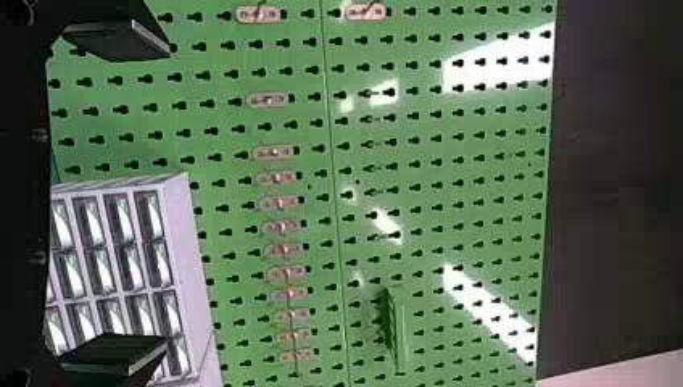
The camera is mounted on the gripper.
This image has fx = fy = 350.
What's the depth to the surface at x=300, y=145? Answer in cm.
67.6
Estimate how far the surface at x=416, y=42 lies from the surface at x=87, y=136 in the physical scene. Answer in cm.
62.8
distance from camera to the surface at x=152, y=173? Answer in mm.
637
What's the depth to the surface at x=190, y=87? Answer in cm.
62.2
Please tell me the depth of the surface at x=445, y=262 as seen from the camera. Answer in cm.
78.2
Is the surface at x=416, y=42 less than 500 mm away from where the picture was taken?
Nope
